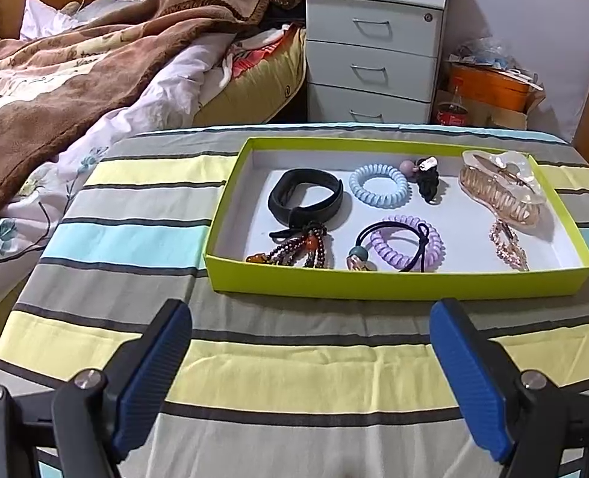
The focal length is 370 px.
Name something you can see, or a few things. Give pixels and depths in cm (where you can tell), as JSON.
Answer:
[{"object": "pink bead", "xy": [407, 167], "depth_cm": 32.0}, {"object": "striped tabletop", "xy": [314, 350], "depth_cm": 21.6}, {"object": "brown blanket", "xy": [12, 90]}, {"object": "shallow lime-green tray", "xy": [392, 281], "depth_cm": 21.8}]

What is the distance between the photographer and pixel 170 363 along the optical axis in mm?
96

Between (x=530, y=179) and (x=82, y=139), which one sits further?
(x=82, y=139)

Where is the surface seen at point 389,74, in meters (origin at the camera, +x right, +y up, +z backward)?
(0.268, 0.461, -0.944)

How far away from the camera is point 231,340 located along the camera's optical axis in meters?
0.222

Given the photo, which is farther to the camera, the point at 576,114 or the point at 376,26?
the point at 576,114

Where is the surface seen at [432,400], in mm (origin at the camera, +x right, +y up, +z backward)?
(77, -94, -188)

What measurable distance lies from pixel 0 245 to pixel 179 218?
12.33 inches

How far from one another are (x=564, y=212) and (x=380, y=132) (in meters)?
0.216

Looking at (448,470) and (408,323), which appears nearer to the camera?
(448,470)

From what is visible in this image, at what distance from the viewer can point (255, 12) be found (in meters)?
0.962

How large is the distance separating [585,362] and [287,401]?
0.657ft

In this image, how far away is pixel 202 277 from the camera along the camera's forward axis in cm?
25.7

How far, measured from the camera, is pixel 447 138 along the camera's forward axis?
15.09 inches

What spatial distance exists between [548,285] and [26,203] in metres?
0.599

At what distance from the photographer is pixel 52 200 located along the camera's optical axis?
44.6 centimetres

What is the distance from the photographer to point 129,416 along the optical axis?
6.9 centimetres

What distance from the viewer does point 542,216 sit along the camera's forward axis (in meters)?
0.277
